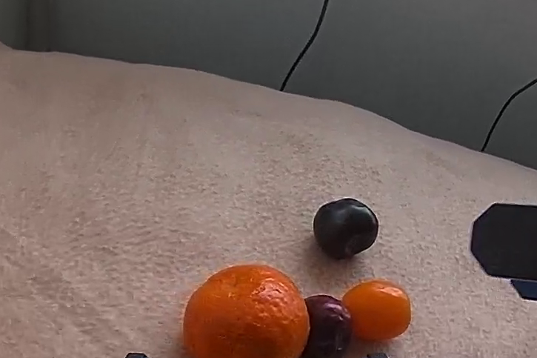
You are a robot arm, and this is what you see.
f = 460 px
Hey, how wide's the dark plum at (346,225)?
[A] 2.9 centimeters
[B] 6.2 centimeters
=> A
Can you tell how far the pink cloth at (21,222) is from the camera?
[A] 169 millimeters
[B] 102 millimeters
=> A
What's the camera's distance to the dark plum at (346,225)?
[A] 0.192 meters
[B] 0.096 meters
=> A
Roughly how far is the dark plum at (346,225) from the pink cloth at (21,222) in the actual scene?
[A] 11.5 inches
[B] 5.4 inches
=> B
